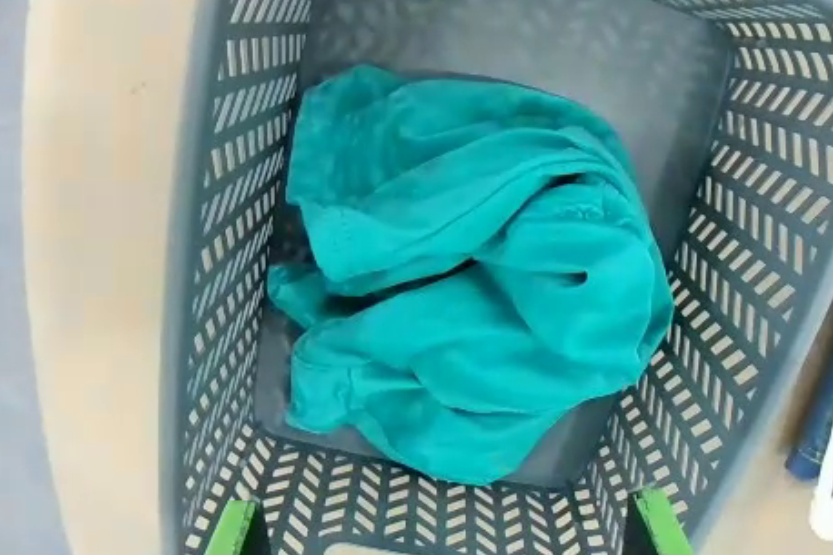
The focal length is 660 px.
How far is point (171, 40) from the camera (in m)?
0.286
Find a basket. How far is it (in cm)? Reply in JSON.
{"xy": [746, 82], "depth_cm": 26.9}
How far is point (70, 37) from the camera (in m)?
0.284
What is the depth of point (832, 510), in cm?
34.6
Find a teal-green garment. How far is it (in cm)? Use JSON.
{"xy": [482, 292], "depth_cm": 27.5}
